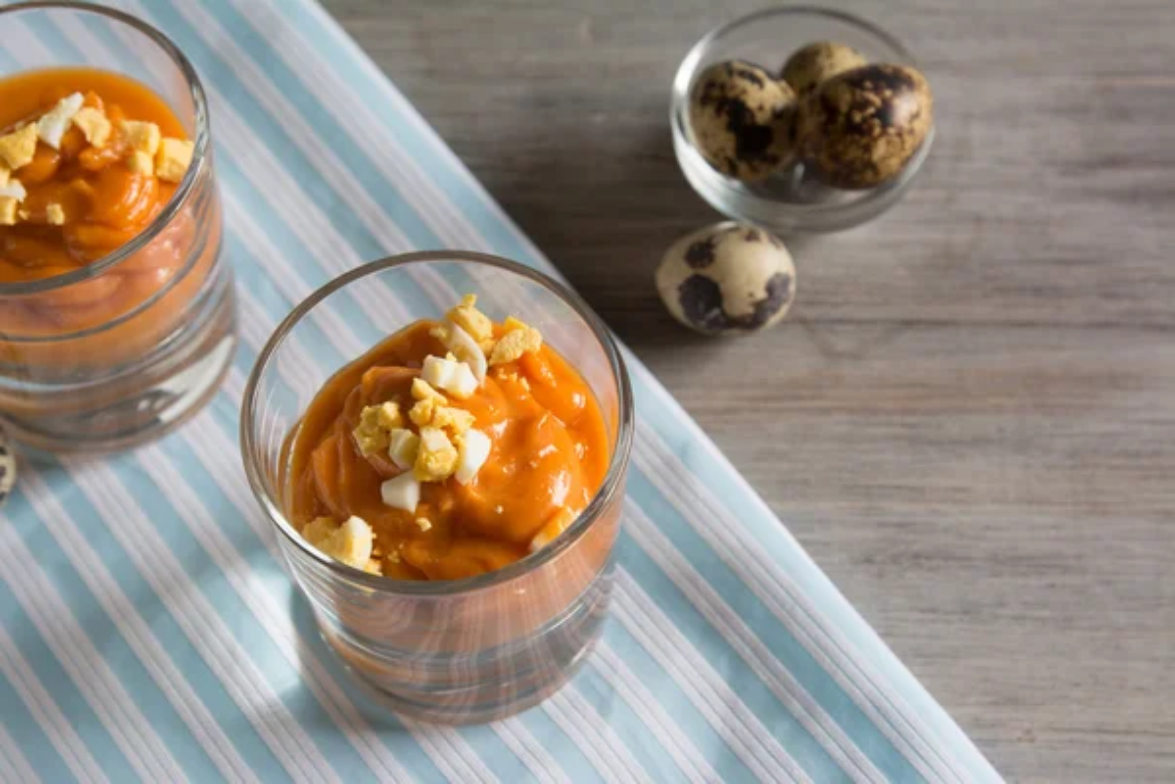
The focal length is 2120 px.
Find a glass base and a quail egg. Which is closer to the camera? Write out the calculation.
Glass base: at (480, 669), depth ≈ 43.9 cm
Quail egg: at (727, 279), depth ≈ 49.9 cm
Depths: 43.9 < 49.9
Closer: glass base
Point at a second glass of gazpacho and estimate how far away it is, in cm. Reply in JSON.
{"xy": [445, 475], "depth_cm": 40.7}
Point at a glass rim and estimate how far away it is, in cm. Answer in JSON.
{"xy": [488, 577], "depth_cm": 39.1}
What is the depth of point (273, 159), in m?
0.52
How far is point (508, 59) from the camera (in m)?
0.56
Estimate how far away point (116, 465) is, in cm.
48.9
